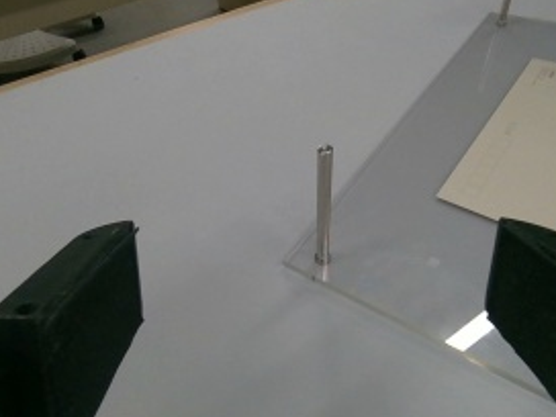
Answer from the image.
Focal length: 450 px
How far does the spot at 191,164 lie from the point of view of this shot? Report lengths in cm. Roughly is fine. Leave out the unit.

28

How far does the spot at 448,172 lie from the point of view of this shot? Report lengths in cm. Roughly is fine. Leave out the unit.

26

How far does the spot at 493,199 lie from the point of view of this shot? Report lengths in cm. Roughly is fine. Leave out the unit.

24

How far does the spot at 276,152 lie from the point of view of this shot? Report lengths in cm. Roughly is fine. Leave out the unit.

29

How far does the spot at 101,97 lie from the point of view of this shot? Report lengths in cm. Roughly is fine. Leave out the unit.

35

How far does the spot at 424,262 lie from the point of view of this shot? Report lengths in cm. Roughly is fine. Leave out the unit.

22

